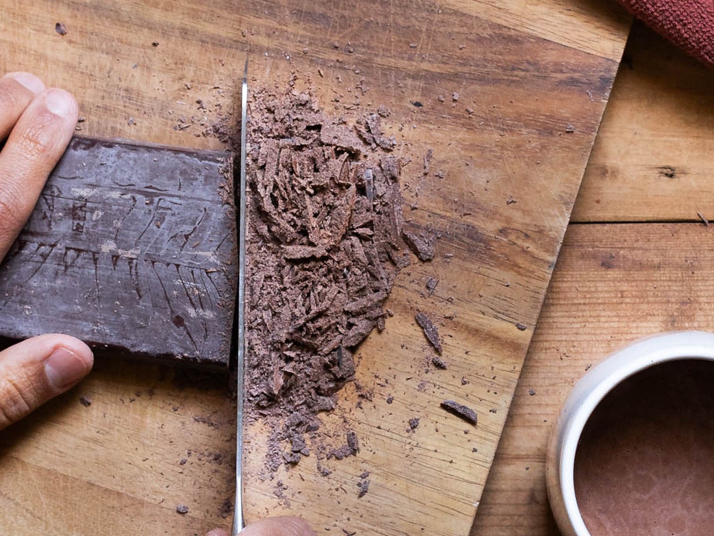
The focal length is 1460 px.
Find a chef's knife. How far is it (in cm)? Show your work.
Pixel: (239, 306)
Edges: (239, 530), (247, 56)
Span in pixels = sqrt((247 - 239)^2 + (530 - 56)^2) = 474 px
Physical span: about 16.1 cm
Distance = focal length * physical span / span in pixels = 1460 * 16.1 / 474 = 49.6 cm
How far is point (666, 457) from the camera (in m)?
0.498
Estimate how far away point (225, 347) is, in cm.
50.0
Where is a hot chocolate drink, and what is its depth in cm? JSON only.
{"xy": [690, 473], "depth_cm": 49.8}
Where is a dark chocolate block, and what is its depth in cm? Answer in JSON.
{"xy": [127, 253], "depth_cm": 50.3}
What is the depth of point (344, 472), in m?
0.515
